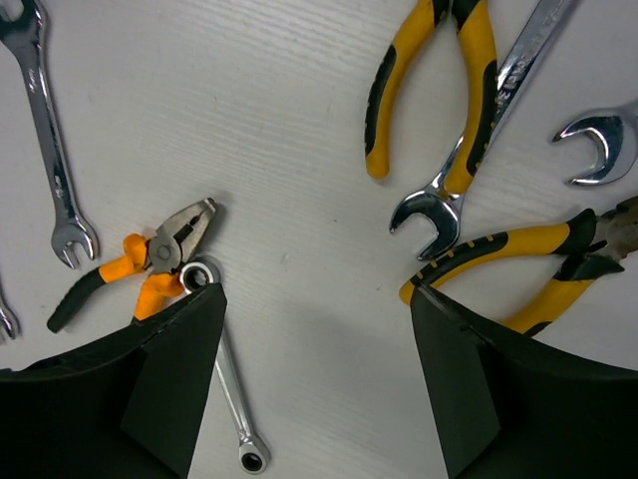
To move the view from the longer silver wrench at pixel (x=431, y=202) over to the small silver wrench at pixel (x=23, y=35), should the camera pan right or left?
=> left
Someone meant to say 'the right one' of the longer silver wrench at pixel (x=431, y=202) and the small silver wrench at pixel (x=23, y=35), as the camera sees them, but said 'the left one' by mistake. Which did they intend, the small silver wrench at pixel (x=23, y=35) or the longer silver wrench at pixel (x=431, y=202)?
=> the longer silver wrench
